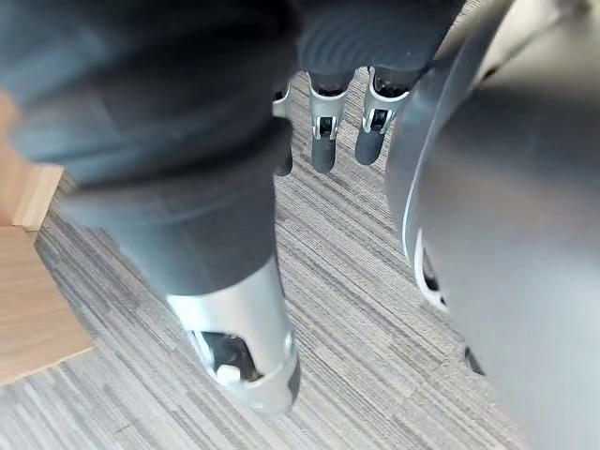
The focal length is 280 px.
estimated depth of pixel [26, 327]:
0.678 m
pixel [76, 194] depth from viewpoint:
0.045 m
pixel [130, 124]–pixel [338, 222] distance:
0.541 m
